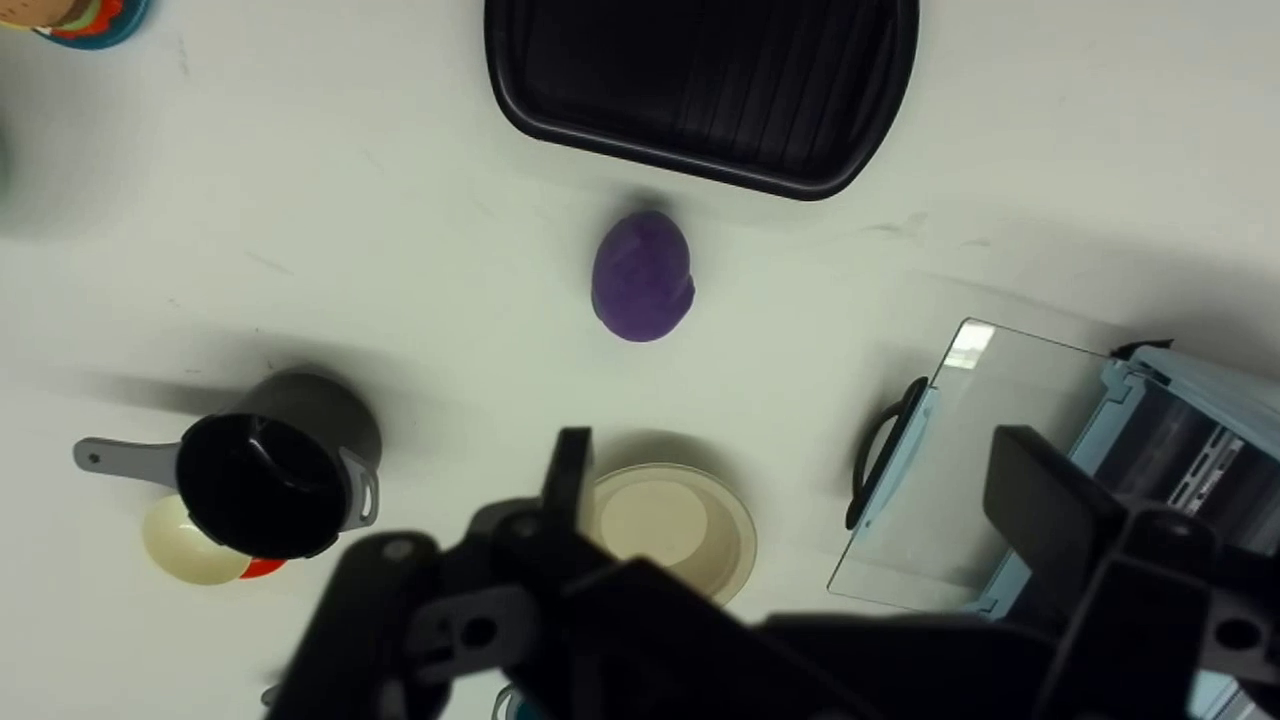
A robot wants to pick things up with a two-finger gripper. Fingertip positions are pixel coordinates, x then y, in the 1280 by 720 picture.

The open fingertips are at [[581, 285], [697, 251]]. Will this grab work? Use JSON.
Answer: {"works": true}

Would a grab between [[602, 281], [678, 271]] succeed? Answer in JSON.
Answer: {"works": false, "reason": "too_narrow"}

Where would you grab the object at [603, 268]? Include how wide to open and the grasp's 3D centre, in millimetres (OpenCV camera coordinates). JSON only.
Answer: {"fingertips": [[575, 283], [705, 269]], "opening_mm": 88, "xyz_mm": [-2, -58, 492]}

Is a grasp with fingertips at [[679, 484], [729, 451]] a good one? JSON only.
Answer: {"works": true}

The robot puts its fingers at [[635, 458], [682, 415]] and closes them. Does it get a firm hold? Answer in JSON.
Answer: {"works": false, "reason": "finger_hits_object"}

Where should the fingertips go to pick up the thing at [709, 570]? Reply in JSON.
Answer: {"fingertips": [[691, 504], [739, 464]]}

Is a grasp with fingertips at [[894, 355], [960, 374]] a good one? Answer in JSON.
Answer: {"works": false, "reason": "off_balance"}

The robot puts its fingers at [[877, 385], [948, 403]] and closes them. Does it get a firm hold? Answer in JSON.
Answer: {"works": false, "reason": "off_balance"}

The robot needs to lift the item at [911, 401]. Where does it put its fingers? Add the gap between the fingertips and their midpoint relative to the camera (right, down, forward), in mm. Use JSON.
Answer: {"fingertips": [[841, 442], [919, 465]], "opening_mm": 68, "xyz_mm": [184, 70, 570]}

